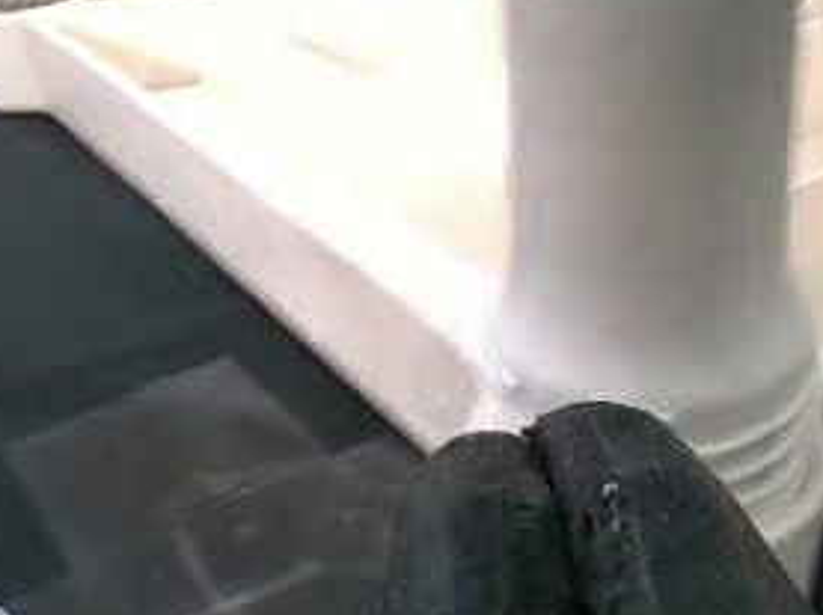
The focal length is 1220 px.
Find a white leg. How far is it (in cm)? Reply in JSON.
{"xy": [649, 295], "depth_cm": 13.7}
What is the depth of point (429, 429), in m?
0.200
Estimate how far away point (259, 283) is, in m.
0.245
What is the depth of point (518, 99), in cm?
13.6
